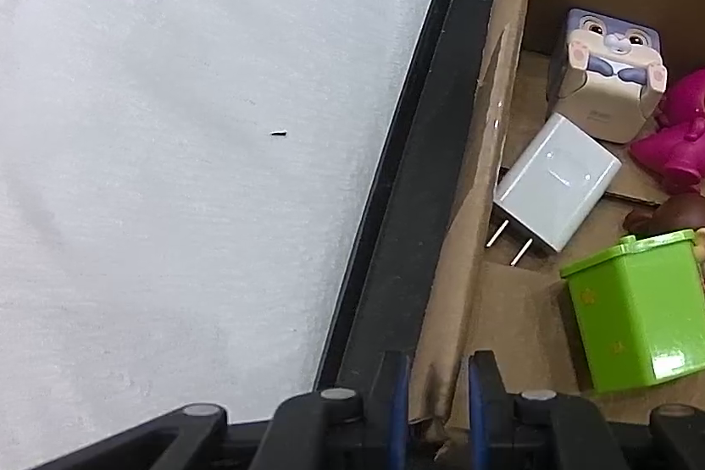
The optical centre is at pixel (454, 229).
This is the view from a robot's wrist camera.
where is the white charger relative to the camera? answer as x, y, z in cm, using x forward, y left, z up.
(24.5, -4.4, 1.3)
